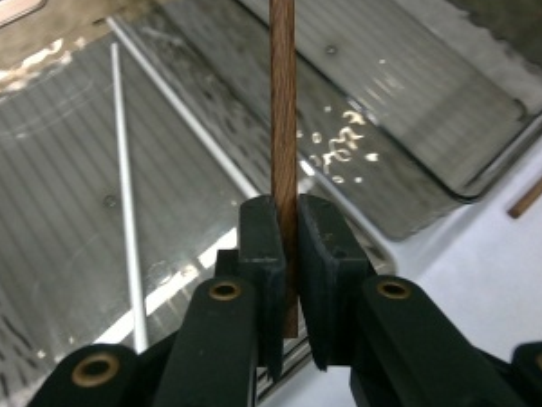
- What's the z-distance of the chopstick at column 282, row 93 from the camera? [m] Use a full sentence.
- The z-distance from the camera to the chopstick at column 282, row 93 is 0.101 m.
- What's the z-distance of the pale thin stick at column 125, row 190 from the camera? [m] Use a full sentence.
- The z-distance from the camera to the pale thin stick at column 125, row 190 is 0.233 m.
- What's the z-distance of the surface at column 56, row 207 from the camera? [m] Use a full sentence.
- The z-distance from the camera to the surface at column 56, row 207 is 0.229 m.
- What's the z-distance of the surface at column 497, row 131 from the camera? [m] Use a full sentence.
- The z-distance from the camera to the surface at column 497, row 131 is 0.278 m.
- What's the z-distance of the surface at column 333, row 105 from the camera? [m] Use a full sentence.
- The z-distance from the camera to the surface at column 333, row 105 is 0.195 m.
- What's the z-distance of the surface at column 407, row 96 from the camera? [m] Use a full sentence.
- The z-distance from the camera to the surface at column 407, row 96 is 0.280 m.
